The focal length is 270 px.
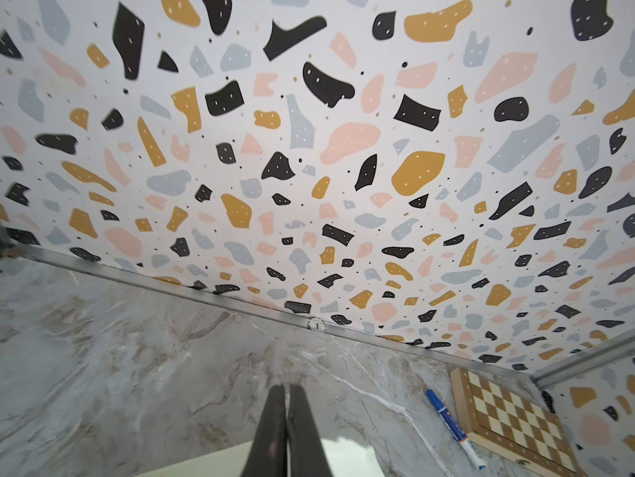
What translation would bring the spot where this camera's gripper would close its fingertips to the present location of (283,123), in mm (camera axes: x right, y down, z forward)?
(-32, -179, 221)

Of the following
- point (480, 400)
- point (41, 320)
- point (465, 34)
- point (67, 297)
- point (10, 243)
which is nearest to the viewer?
point (465, 34)

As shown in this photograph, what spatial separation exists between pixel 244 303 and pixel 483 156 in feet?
1.43

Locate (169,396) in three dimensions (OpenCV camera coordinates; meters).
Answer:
(-0.209, 0.209, 0.349)

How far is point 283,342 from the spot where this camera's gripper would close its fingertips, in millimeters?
411

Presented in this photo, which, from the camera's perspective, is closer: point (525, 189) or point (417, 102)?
point (417, 102)

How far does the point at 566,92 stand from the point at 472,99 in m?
0.10

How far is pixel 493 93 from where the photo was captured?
31.3cm

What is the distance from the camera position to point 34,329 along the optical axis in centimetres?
32.8

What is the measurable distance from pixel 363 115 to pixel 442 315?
43.1 cm

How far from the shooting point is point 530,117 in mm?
331

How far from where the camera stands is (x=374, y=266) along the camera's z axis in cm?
47.8

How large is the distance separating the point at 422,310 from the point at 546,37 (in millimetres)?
420

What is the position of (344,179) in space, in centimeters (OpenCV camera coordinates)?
(3.4, -7.3, 36.6)

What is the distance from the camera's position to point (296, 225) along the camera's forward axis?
1.351ft

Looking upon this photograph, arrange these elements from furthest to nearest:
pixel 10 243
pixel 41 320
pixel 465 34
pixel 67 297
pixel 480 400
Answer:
1. pixel 480 400
2. pixel 10 243
3. pixel 67 297
4. pixel 41 320
5. pixel 465 34

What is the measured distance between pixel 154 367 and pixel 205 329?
0.09 meters

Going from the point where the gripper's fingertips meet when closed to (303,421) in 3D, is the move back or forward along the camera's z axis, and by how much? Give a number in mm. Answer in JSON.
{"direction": "back", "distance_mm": 18}

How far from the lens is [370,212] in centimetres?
40.5

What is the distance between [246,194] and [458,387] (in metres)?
0.55

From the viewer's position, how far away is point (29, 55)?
25.0 cm

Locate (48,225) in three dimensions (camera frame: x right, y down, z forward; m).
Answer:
(-0.430, -0.020, 0.385)

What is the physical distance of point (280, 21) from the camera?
0.26 metres

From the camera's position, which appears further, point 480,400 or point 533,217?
point 480,400

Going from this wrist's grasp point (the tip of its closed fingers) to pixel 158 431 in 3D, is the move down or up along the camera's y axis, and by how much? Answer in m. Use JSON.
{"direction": "down", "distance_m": 0.181}

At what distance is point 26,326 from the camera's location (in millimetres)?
327
